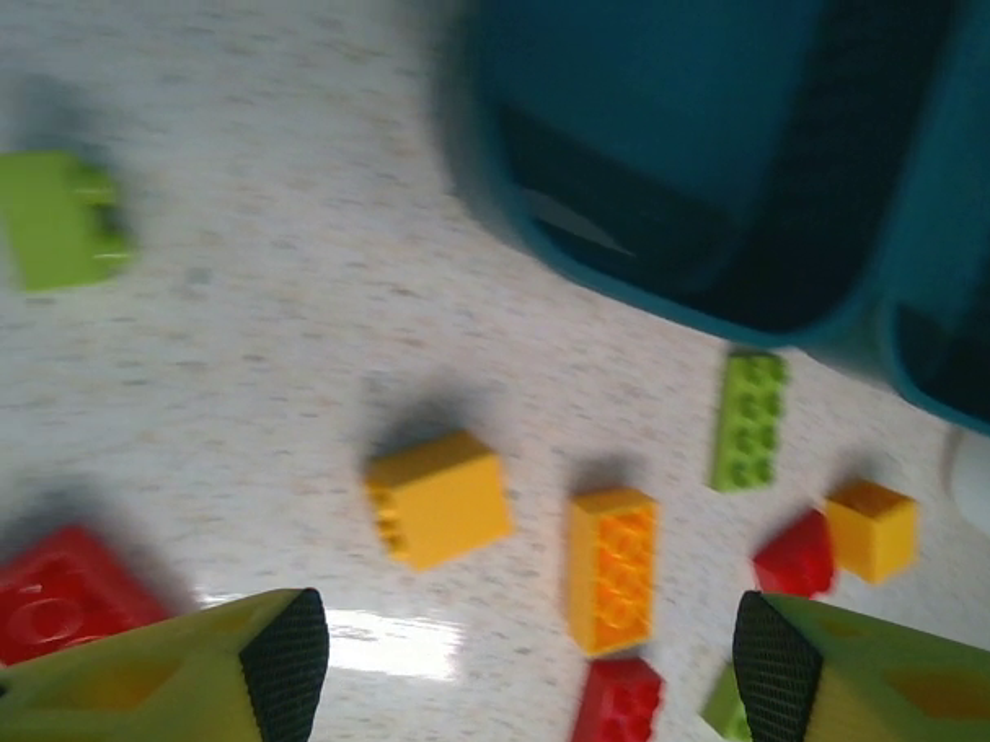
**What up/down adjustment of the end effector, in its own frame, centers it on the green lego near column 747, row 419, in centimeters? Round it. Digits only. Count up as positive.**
-7

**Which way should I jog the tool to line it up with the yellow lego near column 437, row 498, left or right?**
left

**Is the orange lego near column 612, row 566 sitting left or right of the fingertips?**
right

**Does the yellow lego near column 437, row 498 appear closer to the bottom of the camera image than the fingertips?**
no

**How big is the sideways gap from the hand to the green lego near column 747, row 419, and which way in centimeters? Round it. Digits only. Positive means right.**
10

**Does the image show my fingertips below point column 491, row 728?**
no

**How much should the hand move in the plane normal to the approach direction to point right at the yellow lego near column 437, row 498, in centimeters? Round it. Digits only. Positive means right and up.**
[-3, -5]

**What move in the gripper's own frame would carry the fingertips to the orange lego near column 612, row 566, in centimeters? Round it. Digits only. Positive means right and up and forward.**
[3, -11, 13]

